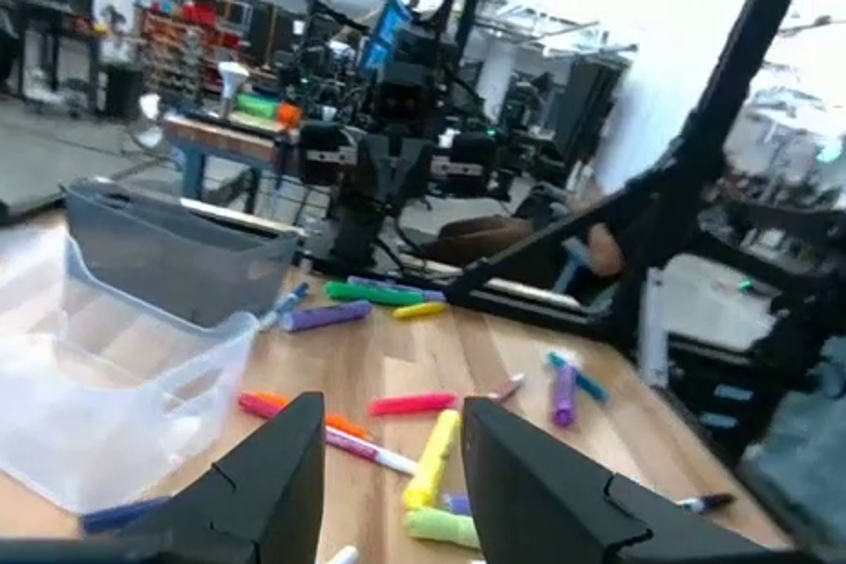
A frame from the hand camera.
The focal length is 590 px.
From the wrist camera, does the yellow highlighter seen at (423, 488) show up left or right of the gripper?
right

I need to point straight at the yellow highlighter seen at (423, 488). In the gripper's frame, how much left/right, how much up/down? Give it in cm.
3.4 centimeters right; 16.9 centimeters down

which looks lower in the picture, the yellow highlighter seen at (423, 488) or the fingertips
the yellow highlighter seen at (423, 488)

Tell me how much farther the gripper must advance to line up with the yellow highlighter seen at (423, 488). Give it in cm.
21.7 centimeters

